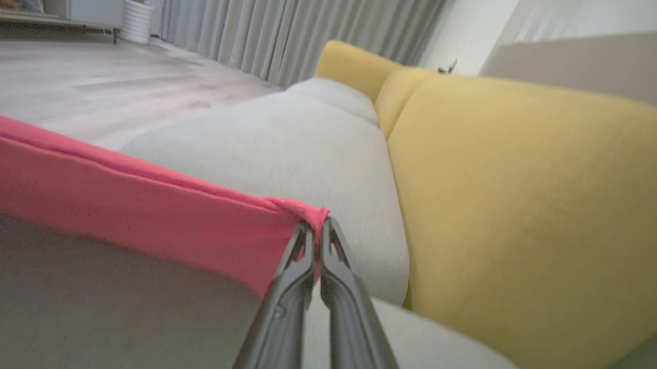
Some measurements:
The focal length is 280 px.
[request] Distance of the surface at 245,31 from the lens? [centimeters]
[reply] ~324.2 centimeters
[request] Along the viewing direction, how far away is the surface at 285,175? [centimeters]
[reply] ~50.9 centimeters
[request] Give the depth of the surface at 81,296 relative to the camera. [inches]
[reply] ~7.1 inches
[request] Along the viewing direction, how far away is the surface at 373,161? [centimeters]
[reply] ~81.2 centimeters
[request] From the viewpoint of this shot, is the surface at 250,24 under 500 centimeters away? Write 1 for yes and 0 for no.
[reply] 1
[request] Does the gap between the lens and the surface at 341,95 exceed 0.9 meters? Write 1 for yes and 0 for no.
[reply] 1
